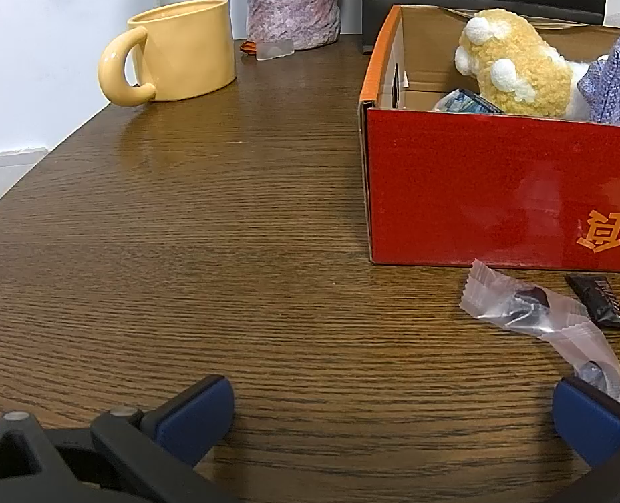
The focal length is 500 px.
Question: Order the surface at column 246, row 268 and the surface at column 317, row 325 by distance to the camera: which is closest?
Answer: Comparing how far the surface at column 246, row 268 and the surface at column 317, row 325 are from the camera, the nearer is the surface at column 317, row 325.

Question: Camera distance of the surface at column 40, row 167?
Answer: Seen from the camera, the surface at column 40, row 167 lies at a depth of 34.5 cm.

Question: What's the depth of the surface at column 345, row 200 in this frame?
Answer: Along the camera's viewing axis, the surface at column 345, row 200 is 25.5 cm out.

Question: From where the camera sits, does the surface at column 37, row 436 lie nearer than the surface at column 508, row 455?
Answer: yes

